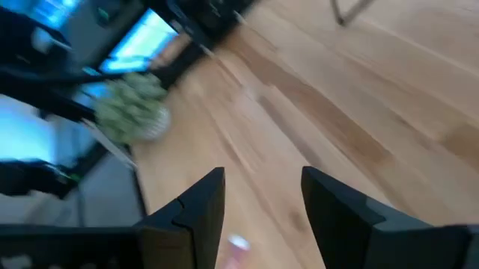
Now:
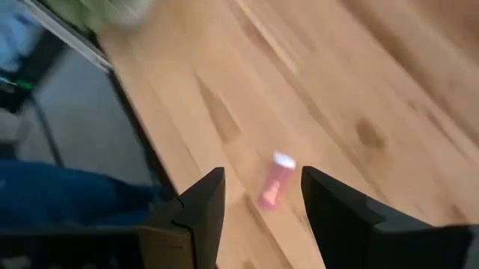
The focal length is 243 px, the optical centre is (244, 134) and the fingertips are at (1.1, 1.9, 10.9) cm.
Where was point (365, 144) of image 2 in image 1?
[297, 230]
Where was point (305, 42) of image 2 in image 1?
[259, 155]
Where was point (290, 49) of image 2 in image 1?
[249, 158]
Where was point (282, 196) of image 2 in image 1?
out of view
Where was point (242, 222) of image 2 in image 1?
out of view
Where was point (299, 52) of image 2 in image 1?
[254, 160]
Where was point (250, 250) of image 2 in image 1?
out of view
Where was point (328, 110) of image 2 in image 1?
[272, 204]
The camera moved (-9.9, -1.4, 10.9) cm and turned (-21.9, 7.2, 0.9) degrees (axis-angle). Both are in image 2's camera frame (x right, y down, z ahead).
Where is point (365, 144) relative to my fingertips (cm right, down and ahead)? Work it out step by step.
Same point in image 1: (297, 230)
Lens distortion: small
Corrected for the turn = (297, 230) rotated by (21.9, -7.2, -0.9) degrees = (264, 131)
Parallax in x = 264 - 365 = -101 px
Pixels from centre = 264 - 244 = 20 px
Depth = (focal length * move right - pixels from centre * move ahead) / parallax = (243 * (-9.9) - 20 * 10.9) / (-101) = (-2405.7 - 218) / (-101) = -2623.7 / (-101) = 26.0 cm
Right of the camera: about 13.1 cm
Down from the camera: about 1.1 cm
Offset = (right, down, depth) - fingertips = (13.1, 1.1, 26.0) - (1.1, 1.9, 10.9) = (12.0, -0.8, 15.1) cm
Between the fingers? no
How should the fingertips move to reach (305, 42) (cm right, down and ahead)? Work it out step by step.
Same point in image 1: (259, 155)
Lens distortion: small
Corrected for the turn = (259, 155) rotated by (21.9, -7.2, -0.9) degrees = (228, 60)
Parallax in x = 228 - 305 = -77 px
Pixels from centre = 228 - 244 = -16 px
Depth = (focal length * move right - pixels from centre * move ahead) / parallax = (243 * (-9.9) - (-16) * 10.9) / (-77) = (-2405.7 - (-174.4)) / (-77) = -2231.3 / (-77) = 29.0 cm
Right of the camera = (x - centre x) * depth / focal length = (305 - 244) * 29.0 / 243 = 7.3 cm
Down from the camera = (y - centre y) * depth / focal length = (42 - 134) * 29.0 / 243 = -11.0 cm
Offset = (right, down, depth) - fingertips = (7.3, -11.0, 29.0) - (1.1, 1.9, 10.9) = (6.2, -12.9, 18.1) cm
Between the fingers? no
